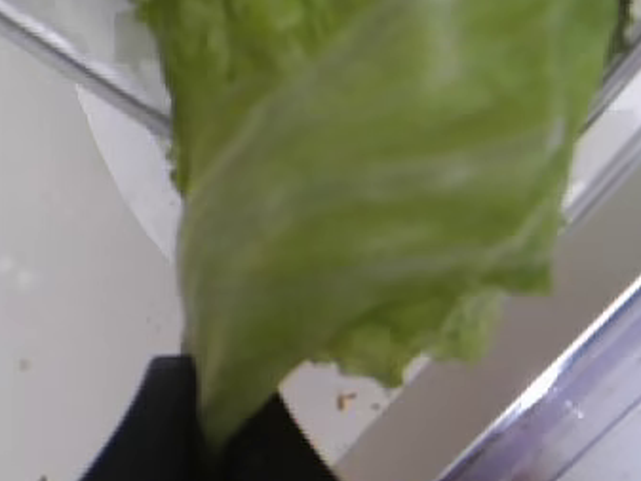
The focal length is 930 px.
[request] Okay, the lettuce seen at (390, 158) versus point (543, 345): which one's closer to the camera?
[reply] the lettuce seen at (390, 158)
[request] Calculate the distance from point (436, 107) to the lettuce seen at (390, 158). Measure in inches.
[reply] 0.3 inches
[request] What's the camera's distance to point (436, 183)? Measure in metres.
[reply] 0.099 metres
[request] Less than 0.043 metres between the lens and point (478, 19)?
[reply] no
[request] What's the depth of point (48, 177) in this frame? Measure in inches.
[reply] 7.8 inches
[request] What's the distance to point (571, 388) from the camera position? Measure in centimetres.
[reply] 21.7 centimetres
